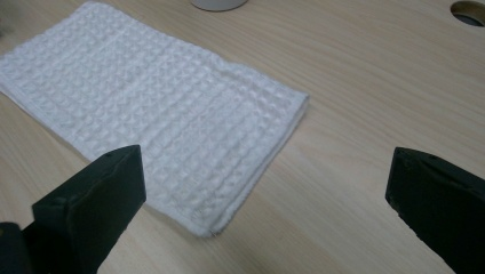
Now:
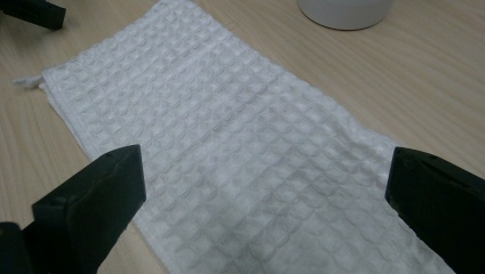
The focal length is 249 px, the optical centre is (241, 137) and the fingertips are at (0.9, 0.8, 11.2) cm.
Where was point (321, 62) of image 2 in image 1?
[203, 31]
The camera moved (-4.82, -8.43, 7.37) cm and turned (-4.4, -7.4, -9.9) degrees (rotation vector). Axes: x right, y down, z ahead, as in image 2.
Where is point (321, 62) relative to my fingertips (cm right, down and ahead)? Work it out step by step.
Match in image 1: (203, 31)
Lens distortion: small
Corrected for the turn = (203, 31) rotated by (4.4, 7.4, 9.9) degrees = (255, 6)
Parallax in x = 255 - 321 = -66 px
Pixels from centre = 255 - 241 = 14 px
Depth = (focal length × move right - pixels from centre × move ahead) / parallax = (249 × (-4.82) - 14 × 7.37) / (-66) = (-1200.18 - 103.18) / (-66) = -1303.36 / (-66) = 19.7 cm
Right of the camera = (x - centre x) × depth / focal length = (321 - 241) × 19.7 / 249 = 6.3 cm
Down from the camera = (y - centre y) × depth / focal length = (62 - 137) × 19.7 / 249 = -5.9 cm
Offset = (right, down, depth) - fingertips = (6.3, -5.9, 19.7) - (0.9, 0.8, 11.2) = (5.4, -6.7, 8.5) cm
If I closed now, would that point be between the fingertips? no
